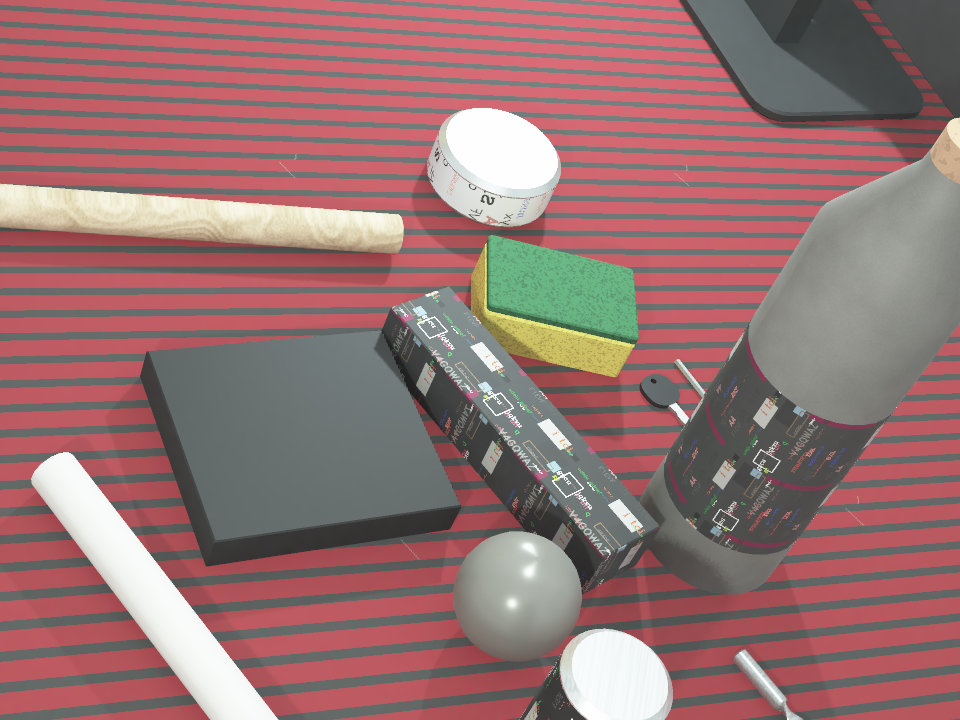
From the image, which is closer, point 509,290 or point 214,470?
point 214,470

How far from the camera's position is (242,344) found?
0.972m

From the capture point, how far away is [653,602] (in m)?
0.972

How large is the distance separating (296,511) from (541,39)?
52.5cm

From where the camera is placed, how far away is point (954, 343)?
1.213m

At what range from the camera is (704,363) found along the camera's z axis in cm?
111.7

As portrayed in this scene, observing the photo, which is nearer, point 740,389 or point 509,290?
point 740,389

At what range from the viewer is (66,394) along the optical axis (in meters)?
0.939

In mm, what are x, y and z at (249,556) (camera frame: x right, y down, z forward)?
(-119, 102, 901)

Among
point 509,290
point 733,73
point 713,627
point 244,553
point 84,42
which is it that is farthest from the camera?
point 733,73

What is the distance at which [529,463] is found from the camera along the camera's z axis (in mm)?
958

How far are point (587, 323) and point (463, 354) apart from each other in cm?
9.2

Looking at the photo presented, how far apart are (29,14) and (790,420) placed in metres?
0.575

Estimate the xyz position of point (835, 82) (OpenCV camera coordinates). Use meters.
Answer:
(0.279, -0.218, 1.369)

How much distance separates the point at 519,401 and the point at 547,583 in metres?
0.145

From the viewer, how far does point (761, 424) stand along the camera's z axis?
90.1 centimetres

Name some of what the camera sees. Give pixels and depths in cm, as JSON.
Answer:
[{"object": "ball", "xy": [517, 596], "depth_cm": 86.8}]

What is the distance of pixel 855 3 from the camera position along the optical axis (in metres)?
1.480
